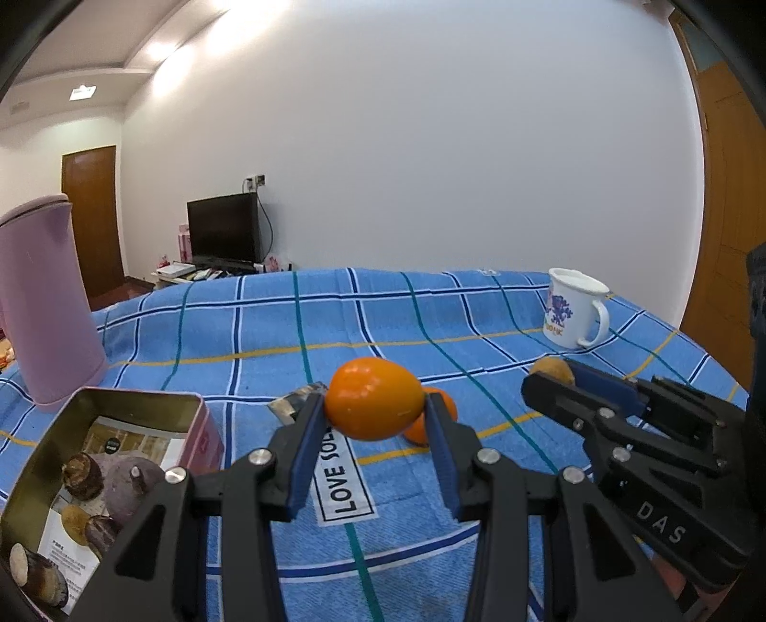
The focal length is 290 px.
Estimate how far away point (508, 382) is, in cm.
27.9
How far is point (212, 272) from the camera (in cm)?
175.4
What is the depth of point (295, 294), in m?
0.37
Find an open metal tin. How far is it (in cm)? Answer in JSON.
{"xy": [144, 400], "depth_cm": 17.4}
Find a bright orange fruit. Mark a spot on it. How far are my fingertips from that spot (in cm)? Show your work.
Where the fingertips would meet: at (374, 403), depth ≈ 13.1 cm
Bright orange fruit: at (375, 398), depth ≈ 10.6 cm
Ahead = object depth − fingertip depth = 10.6 − 13.1 = -2.5 cm
Right of the fingertips ≈ 0.0 cm
Down from the fingertips ≈ -0.8 cm
Total distance = √(ahead² + right² + down²) = √((-2.5)² + 0.0² + (-0.8)²) = 2.6 cm
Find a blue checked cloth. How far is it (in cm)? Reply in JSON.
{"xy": [268, 330], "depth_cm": 33.3}
